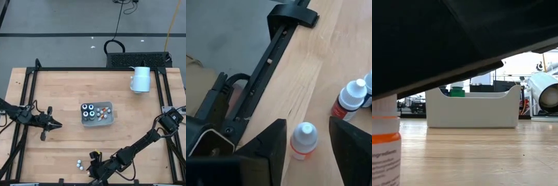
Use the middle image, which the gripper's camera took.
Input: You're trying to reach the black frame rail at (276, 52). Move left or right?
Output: left
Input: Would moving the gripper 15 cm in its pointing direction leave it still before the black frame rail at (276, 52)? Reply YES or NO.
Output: NO
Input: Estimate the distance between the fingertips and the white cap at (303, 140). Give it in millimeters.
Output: 16
